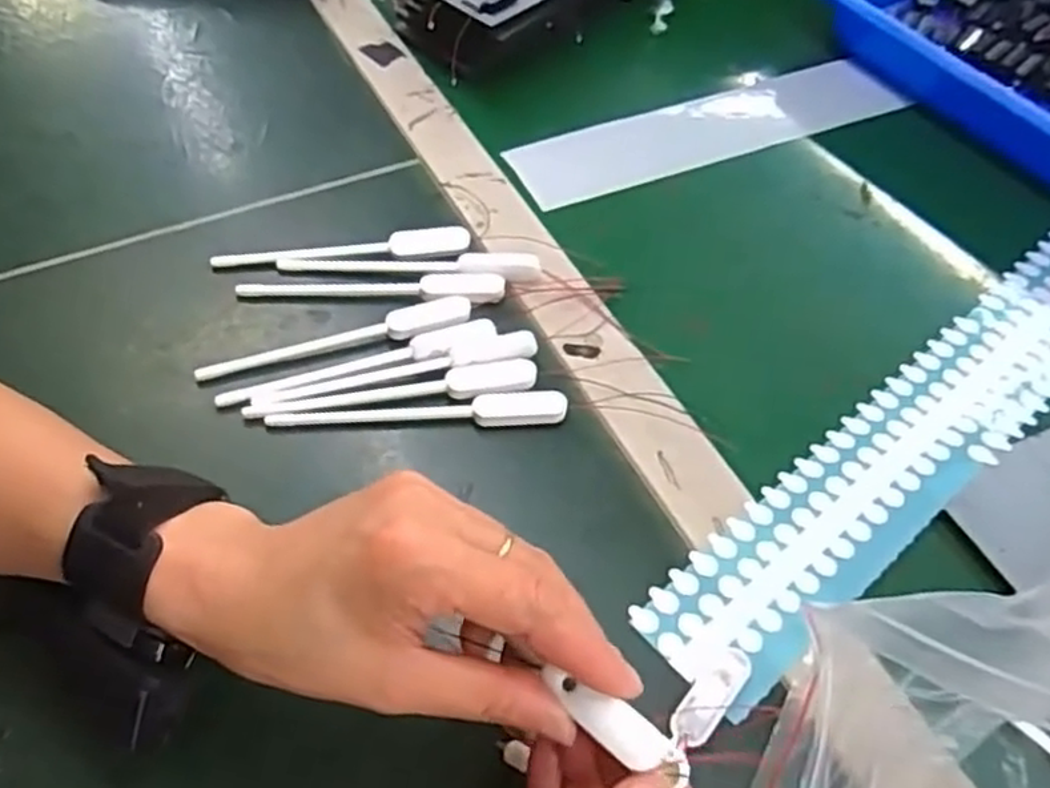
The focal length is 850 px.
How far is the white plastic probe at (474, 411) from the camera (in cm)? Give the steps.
Opposite edges: (261, 419), (567, 407)
Actual size ≈ 15.0 cm
Size in pixels = √((567 − 261)² + (419 − 407)²) = 306 px
Distance = focal length × actual size / size in pixels = 850 × 15.0 / 306 = 41.7 cm
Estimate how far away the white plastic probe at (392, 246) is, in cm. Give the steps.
Opposite edges: (209, 259), (470, 239)
Actual size ≈ 14.9 cm
Size in pixels = √((470 − 209)² + (259 − 239)²) = 262 px
Distance = focal length × actual size / size in pixels = 850 × 14.9 / 262 = 48.3 cm
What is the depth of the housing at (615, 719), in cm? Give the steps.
Opposite edges: (546, 666), (659, 767)
Actual size ≈ 4.6 cm
Size in pixels = √((659 − 546)² + (767 − 666)²) = 152 px
Distance = focal length × actual size / size in pixels = 850 × 4.6 / 152 = 25.7 cm
